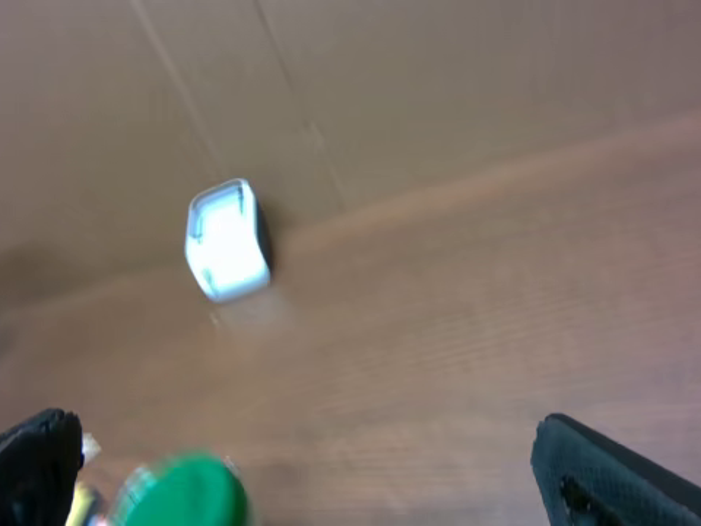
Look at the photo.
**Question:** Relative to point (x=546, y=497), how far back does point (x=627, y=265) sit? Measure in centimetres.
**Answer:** 28.7 cm behind.

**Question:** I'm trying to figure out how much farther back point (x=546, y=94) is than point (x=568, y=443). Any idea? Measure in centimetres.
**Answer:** Something like 46.2 cm.

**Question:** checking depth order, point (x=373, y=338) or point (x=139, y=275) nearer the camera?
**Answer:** Point (x=373, y=338) is closer.

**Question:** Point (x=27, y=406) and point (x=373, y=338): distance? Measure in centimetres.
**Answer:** Approximately 43.5 cm.

